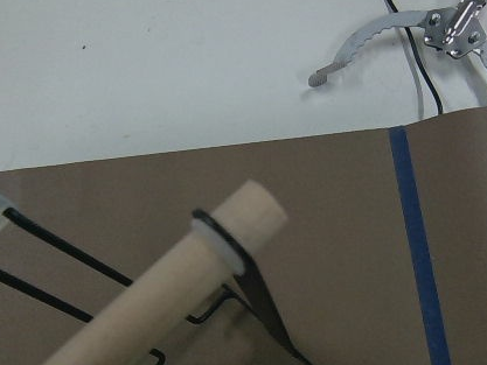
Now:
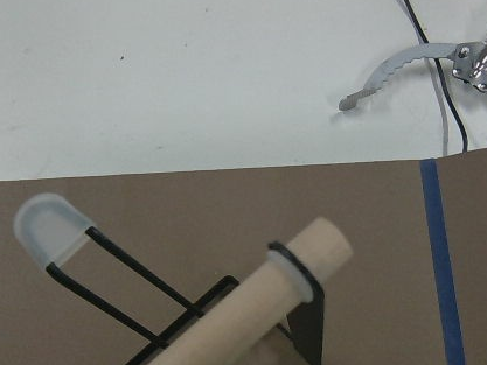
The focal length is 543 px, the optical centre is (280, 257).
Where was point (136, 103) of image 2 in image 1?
[100, 92]
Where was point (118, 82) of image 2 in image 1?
[81, 72]
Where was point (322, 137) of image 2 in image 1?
[294, 115]
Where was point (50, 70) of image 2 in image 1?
[11, 64]
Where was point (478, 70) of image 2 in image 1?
[450, 36]
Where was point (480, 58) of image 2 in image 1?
[452, 24]
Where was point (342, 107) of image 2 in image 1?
[312, 83]
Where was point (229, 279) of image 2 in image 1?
hidden
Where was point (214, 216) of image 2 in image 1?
[177, 199]
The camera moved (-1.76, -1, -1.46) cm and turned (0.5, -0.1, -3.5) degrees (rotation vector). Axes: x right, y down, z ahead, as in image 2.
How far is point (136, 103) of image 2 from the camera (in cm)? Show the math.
In image 1: (100, 92)
Lens distortion: small
Without the rotation = (100, 92) rotated by (-0.5, 0.1, 3.5) degrees = (112, 87)
Parallax in x = 112 - 136 = -24 px
Pixels from centre = 112 - 280 = -168 px
Depth = (focal length * move right - pixels from centre * move ahead) / parallax = (543 * (-1.76) - (-168) * (-1.46)) / (-24) = (-955.68 - 245.28) / (-24) = -1200.96 / (-24) = 50.0 cm
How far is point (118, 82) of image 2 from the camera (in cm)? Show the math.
In image 1: (81, 72)
Lens distortion: small
Without the rotation = (81, 72) rotated by (-0.5, 0.1, 3.5) degrees = (94, 66)
Parallax in x = 94 - 118 = -24 px
Pixels from centre = 94 - 280 = -186 px
Depth = (focal length * move right - pixels from centre * move ahead) / parallax = (543 * (-1.76) - (-186) * (-1.46)) / (-24) = (-955.68 - 271.56) / (-24) = -1227.24 / (-24) = 51.1 cm
